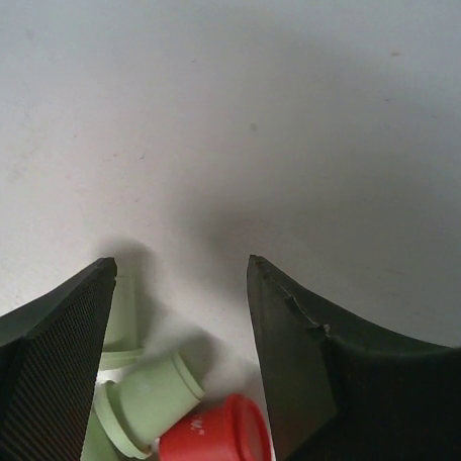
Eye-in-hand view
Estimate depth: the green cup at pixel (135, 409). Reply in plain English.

From the viewpoint of this photo, the green cup at pixel (135, 409) is 0.168 meters away.

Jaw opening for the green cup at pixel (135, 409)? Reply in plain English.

The width across the green cup at pixel (135, 409) works out to 0.028 meters.

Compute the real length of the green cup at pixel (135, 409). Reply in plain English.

Along its longest axis, the green cup at pixel (135, 409) measures 0.043 meters.

